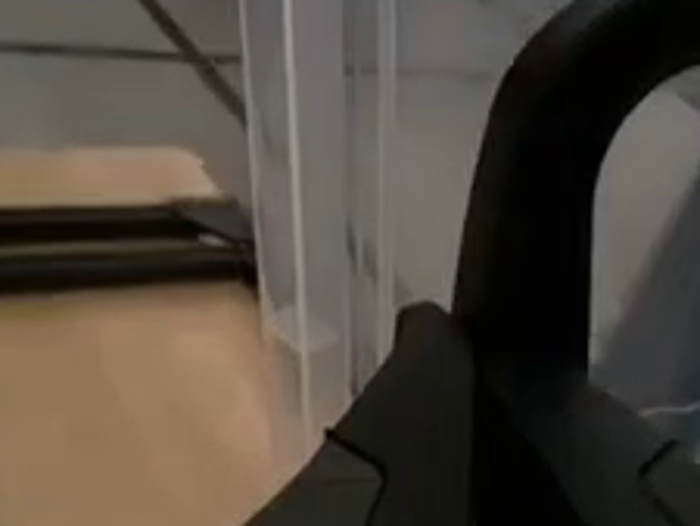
(1) How far do you reckon the point at x=595, y=406 is from the point at x=334, y=493? Give it in mm. Number only.
Solution: 25
(2) Which of the two, the point at x=415, y=418 or the point at x=182, y=350, is further from the camera?
Solution: point at x=182, y=350
(3) How far off is the point at x=595, y=406 from whoever took this picture? Give it in mm. Number only.
Solution: 82
(4) Find which of the point at x=203, y=17 and the point at x=141, y=431 lies farther from the camera.
Solution: point at x=203, y=17
(5) i need the depth for the point at x=101, y=20
Give it in mm. Number only.
Solution: 3040
(6) Estimate the distance from the camera to the point at x=334, y=493. Give it in mm. Number only.
Solution: 68
